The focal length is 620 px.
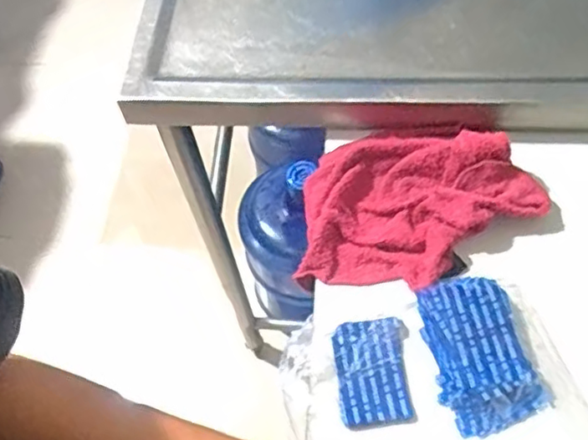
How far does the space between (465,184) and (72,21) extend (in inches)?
66.28

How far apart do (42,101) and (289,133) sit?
1.047 metres

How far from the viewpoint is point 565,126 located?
592 mm

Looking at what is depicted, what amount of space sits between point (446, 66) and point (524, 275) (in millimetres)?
227

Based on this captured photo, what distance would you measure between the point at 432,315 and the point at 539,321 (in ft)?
0.300

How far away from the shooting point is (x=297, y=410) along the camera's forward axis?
1.545ft

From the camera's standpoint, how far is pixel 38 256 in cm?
159.8

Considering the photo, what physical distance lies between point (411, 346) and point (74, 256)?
50.05 inches

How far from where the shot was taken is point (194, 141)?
3.091ft

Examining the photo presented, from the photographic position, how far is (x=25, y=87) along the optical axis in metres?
1.922

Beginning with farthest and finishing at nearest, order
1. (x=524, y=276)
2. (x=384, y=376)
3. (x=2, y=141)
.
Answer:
1. (x=2, y=141)
2. (x=524, y=276)
3. (x=384, y=376)

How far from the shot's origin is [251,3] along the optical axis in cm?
68.8

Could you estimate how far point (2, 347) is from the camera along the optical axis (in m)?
0.333

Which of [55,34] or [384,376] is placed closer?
[384,376]

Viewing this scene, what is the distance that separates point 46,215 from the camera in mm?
1599

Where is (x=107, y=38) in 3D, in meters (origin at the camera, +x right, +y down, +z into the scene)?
(-0.574, -0.558, 1.911)

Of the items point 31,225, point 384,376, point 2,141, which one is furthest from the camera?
point 2,141

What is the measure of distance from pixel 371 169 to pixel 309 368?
203 mm

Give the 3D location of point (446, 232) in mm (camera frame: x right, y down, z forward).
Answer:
(133, 11, 542)

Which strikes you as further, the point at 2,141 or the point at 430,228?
the point at 2,141

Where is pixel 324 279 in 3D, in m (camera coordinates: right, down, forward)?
(0.028, 0.053, 0.553)

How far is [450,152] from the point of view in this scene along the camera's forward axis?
0.570 m

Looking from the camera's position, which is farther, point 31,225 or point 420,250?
point 31,225
